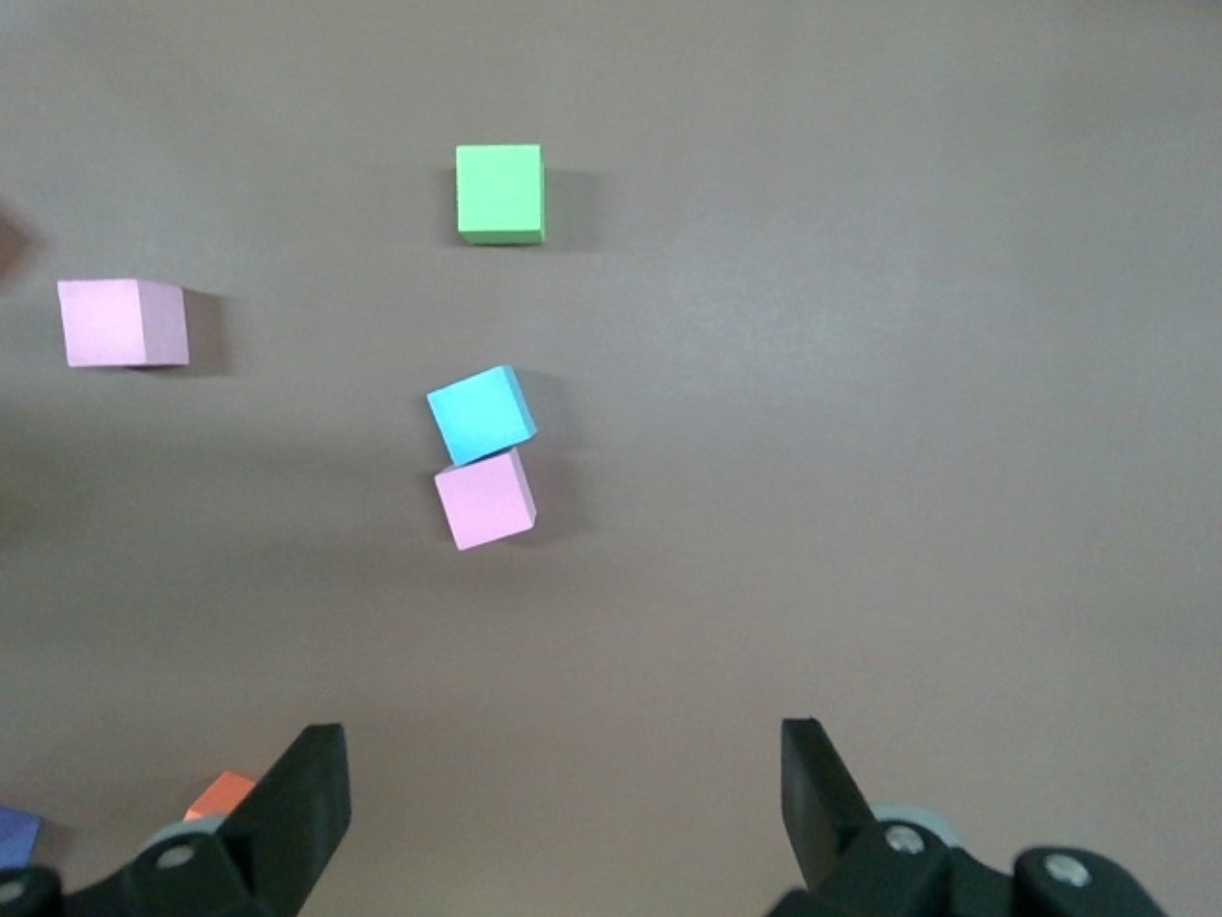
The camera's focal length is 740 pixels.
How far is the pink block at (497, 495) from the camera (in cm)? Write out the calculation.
Real size ≈ 6.5 cm
Edges: (445, 512), (527, 486)
Apparent size = sqrt((527 - 445)^2 + (512 - 486)^2) = 86 px
Distance from the camera = focal length * real size / apparent size = 740 * 6.5 / 86 = 55.9 cm
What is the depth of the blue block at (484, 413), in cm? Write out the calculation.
Real size ≈ 6.5 cm
Edges: (442, 430), (524, 398)
Apparent size = sqrt((524 - 442)^2 + (430 - 398)^2) = 88 px
Distance from the camera = focal length * real size / apparent size = 740 * 6.5 / 88 = 54.7 cm
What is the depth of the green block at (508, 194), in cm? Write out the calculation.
Real size ≈ 6.1 cm
Edges: (459, 194), (543, 194)
Apparent size = 543 - 459 = 84 px
Distance from the camera = focal length * real size / apparent size = 740 * 6.1 / 84 = 53.7 cm
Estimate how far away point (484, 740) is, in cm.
64.5
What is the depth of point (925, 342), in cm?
59.3
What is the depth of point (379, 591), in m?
0.628
